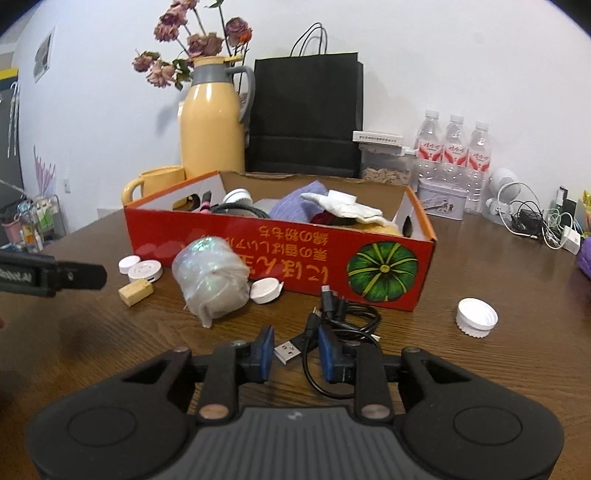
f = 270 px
farther from lens, point column 477, row 371 or the red cardboard box near column 258, row 240 - the red cardboard box near column 258, row 240
farther from lens, point column 406, row 196 or the white cap near column 476, row 316 - point column 406, row 196
farther from lens, point column 171, row 339 or the wooden block near column 135, row 291 - the wooden block near column 135, row 291
